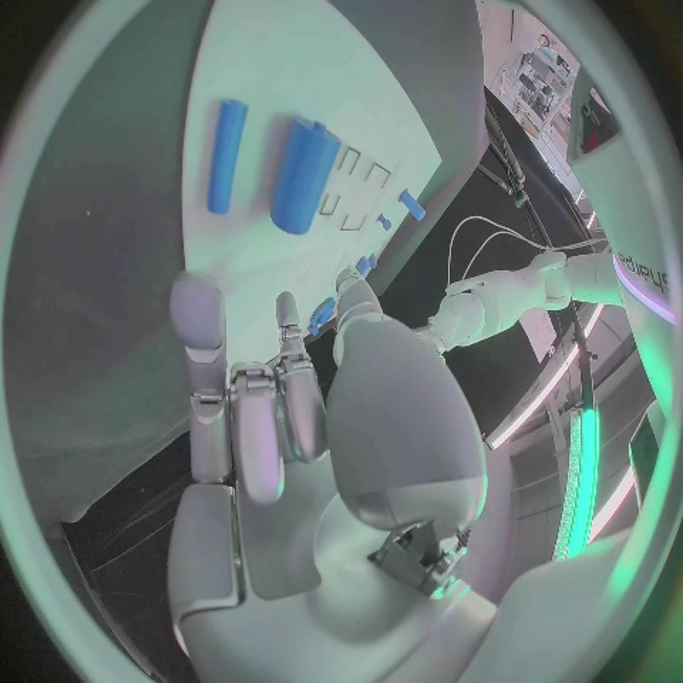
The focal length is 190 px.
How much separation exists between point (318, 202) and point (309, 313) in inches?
9.46

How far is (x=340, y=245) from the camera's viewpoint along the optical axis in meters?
0.251

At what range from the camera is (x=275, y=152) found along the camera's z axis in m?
0.098

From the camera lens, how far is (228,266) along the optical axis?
5.48 inches

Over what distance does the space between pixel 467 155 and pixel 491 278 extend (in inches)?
10.55

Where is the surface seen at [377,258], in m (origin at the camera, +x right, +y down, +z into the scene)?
(0.101, -0.154, 0.422)

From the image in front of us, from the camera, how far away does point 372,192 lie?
177 mm

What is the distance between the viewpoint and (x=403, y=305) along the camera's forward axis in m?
0.803

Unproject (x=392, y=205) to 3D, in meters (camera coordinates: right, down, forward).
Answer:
(0.091, -0.171, 0.266)

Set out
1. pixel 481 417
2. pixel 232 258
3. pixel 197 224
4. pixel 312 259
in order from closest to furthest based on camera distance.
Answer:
pixel 197 224
pixel 232 258
pixel 312 259
pixel 481 417

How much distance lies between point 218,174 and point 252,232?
61 millimetres

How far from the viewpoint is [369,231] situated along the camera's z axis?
0.895 feet

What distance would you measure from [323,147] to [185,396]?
294mm

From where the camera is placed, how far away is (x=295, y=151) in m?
0.090

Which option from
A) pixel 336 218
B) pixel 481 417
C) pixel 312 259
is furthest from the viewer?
pixel 481 417

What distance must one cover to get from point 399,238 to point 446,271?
372 mm

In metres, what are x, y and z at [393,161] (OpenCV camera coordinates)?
(0.071, -0.172, 0.185)

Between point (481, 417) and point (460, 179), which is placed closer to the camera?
point (460, 179)

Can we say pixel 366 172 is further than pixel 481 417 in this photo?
No

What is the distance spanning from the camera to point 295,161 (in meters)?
0.093

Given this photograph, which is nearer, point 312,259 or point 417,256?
point 312,259

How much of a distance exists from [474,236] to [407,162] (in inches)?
22.87

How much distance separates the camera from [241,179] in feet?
0.315
